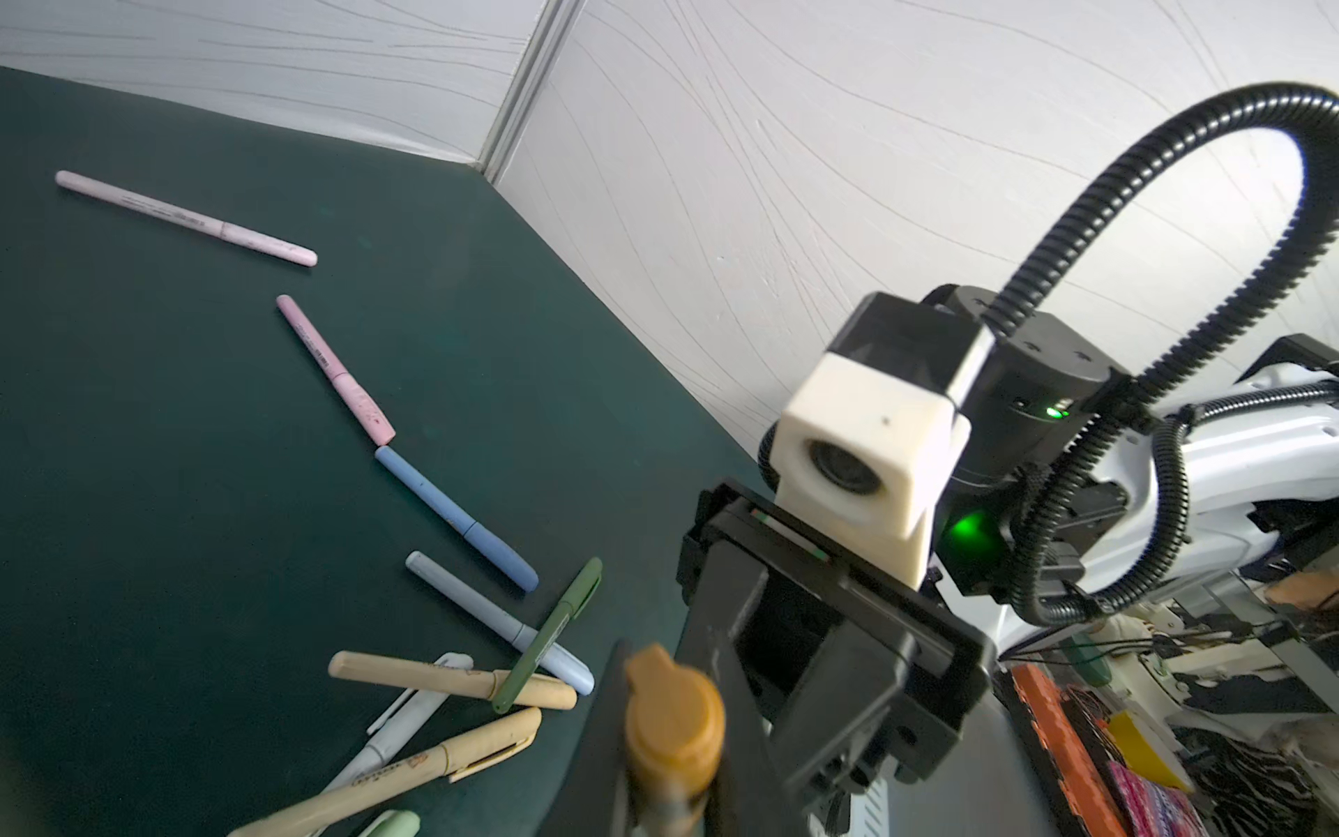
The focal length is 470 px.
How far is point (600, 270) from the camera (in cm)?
75.8
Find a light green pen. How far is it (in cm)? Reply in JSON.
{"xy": [579, 594], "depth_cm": 33.1}
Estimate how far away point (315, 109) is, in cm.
52.6
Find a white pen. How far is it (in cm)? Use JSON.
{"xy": [192, 222], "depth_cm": 34.1}
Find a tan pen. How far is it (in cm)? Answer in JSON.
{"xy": [499, 739], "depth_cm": 24.5}
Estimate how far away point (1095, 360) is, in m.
0.169
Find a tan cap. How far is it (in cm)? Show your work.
Pixel: (676, 710)
Endpoints: (625, 721), (724, 721)
Size in pixels = 724 − 625 = 99 px
Physical size ≈ 1.3 cm
Depth = focal length × physical size / size in pixels = 470 × 1.3 / 99 = 6.2 cm
